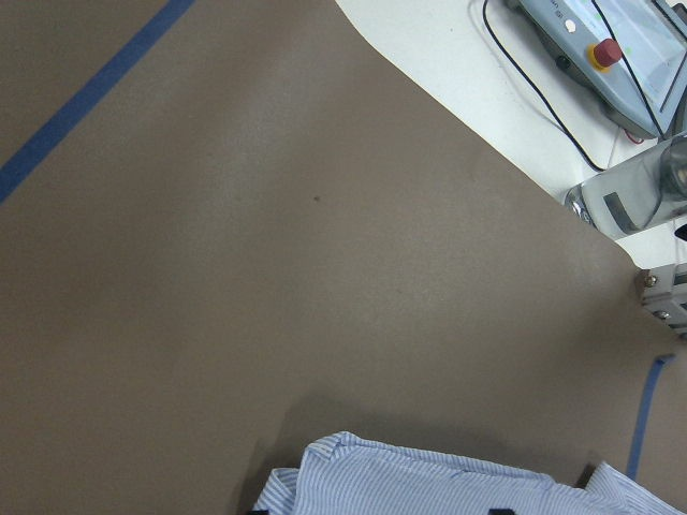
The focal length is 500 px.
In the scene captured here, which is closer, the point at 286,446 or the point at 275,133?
the point at 286,446

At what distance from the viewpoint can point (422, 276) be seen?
299 millimetres

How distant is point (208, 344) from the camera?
0.24m

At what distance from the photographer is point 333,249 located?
27.7cm

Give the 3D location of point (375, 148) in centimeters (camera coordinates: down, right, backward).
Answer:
(-6.9, 1.9, -30.7)

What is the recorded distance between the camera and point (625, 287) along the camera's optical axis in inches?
14.72

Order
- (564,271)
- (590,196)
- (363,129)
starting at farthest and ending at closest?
(590,196) → (564,271) → (363,129)

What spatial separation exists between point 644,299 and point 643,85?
358 mm

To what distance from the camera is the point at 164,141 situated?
25.1 centimetres

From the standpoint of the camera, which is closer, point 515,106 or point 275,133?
point 275,133

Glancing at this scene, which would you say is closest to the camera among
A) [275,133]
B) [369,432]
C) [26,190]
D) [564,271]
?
[26,190]

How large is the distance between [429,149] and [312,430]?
0.19m

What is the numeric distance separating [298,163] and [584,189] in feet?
1.18

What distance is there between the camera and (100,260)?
0.22m

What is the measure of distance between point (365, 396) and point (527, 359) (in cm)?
11.8

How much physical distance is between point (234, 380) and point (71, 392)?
6.8cm

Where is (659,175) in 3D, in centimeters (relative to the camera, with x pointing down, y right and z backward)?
(-7.5, 27.8, -43.8)

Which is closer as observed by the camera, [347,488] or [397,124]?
[347,488]

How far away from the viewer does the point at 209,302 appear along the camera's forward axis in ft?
0.79

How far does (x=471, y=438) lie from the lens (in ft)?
0.94

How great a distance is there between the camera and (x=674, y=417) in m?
0.36

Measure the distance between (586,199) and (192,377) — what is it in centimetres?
43.9

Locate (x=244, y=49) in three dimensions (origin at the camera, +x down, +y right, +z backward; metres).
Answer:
(-0.120, -0.057, -0.284)
